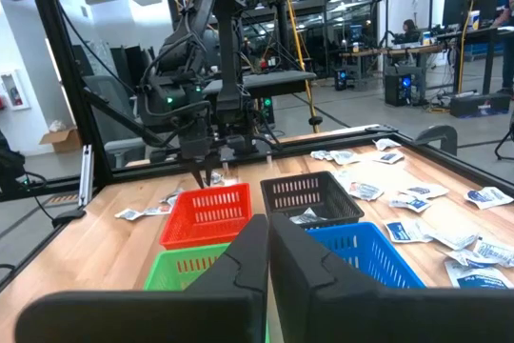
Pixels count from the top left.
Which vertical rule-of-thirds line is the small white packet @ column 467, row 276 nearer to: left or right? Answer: Right
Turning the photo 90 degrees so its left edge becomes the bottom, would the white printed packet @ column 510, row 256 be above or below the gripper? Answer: Above
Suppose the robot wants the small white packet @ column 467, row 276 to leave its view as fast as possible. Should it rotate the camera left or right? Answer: Left
